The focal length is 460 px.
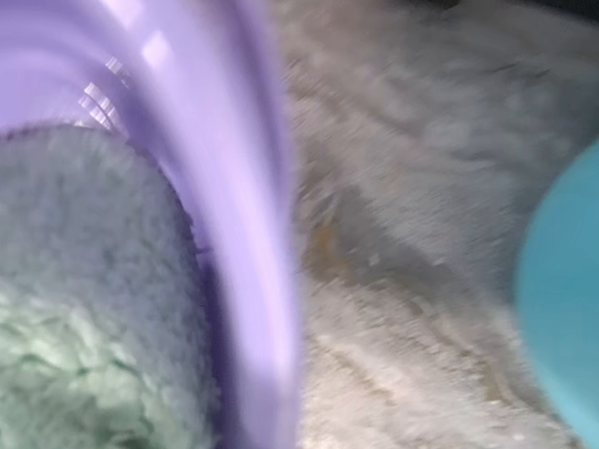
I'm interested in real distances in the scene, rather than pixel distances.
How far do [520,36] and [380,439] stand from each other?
21.7 centimetres

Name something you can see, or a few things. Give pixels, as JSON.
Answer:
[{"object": "cloth", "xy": [19, 349]}]

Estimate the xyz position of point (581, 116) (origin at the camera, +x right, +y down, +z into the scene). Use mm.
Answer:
(139, -50, 290)

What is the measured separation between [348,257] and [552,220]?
0.287 ft

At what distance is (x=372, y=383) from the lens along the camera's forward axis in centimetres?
24.9

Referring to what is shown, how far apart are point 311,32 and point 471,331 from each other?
0.18 meters

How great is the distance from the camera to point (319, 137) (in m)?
0.28

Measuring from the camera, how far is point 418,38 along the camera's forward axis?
29.4cm

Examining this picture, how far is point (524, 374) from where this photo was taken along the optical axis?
0.845 ft

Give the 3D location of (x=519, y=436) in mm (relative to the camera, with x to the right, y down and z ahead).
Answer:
(101, 97, 251)

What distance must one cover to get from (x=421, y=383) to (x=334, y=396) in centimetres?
4.4

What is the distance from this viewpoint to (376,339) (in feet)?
0.83

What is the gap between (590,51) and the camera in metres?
0.30

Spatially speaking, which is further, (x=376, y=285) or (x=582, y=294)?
(x=376, y=285)

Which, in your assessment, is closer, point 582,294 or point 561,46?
point 582,294

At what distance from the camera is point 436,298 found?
262 mm

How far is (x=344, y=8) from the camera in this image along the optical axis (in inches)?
11.61
